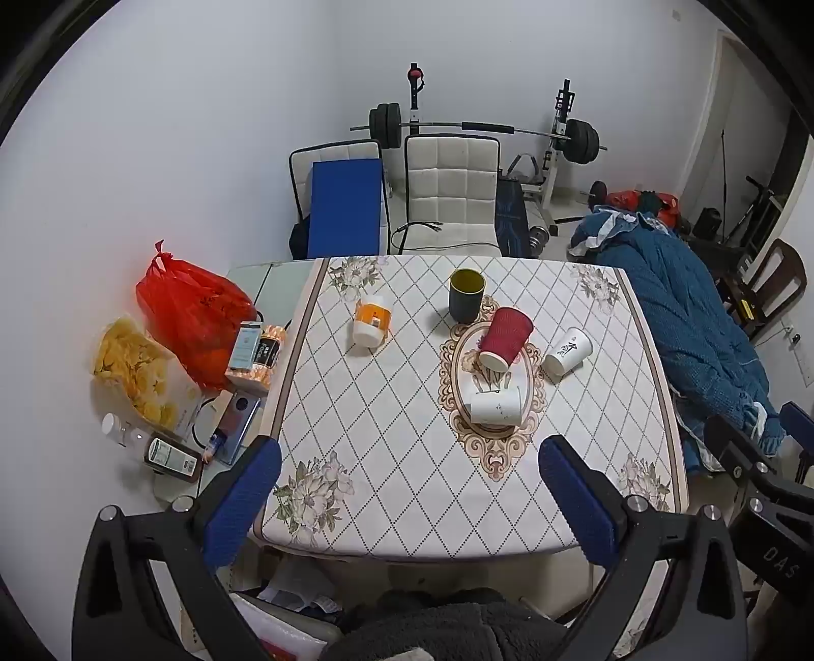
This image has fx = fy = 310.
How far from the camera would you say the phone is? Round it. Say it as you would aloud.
Fifty-six centimetres

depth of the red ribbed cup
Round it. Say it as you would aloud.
Fifty-eight centimetres

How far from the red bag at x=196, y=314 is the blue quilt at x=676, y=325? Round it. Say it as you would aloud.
One hundred seventy-five centimetres

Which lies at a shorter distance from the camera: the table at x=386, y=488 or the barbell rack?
The table

